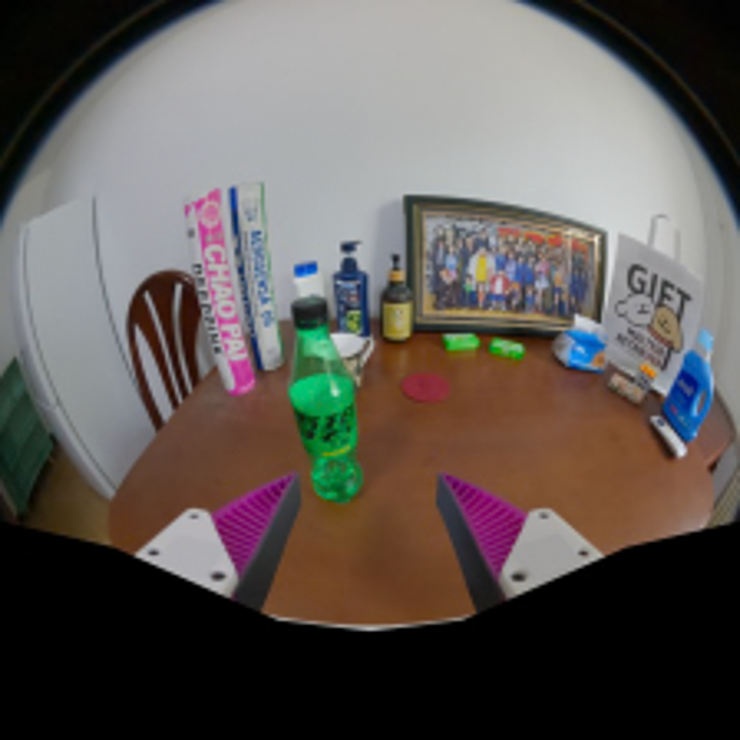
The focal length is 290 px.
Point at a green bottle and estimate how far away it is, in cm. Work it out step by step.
Location: (322, 391)
Opposite edges: (295, 407), (356, 391)
Size in the image = √((356 - 295)² + (407 - 391)²) = 63 px
Actual size ≈ 5.8 cm
Depth = focal length · actual size / size in the image = 290 · 5.8 / 63 = 26.7 cm
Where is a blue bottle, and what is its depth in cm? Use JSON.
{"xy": [351, 282], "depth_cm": 60.8}
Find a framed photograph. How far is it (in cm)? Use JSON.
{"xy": [470, 265], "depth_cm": 67.0}
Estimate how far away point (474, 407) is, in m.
0.484
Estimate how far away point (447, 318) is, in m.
0.726
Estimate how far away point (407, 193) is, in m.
0.647
